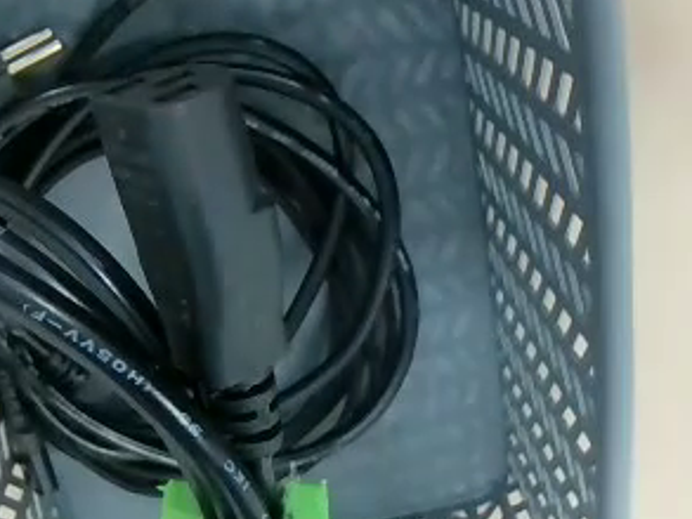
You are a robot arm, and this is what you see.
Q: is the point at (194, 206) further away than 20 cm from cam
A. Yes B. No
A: B
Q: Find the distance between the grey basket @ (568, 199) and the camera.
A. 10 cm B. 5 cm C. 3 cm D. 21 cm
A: D
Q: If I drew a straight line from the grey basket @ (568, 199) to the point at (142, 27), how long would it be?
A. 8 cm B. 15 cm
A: B
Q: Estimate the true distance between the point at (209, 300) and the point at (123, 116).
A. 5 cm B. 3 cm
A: B
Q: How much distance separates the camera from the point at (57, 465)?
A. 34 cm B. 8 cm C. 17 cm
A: A
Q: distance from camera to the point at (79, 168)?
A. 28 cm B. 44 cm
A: A
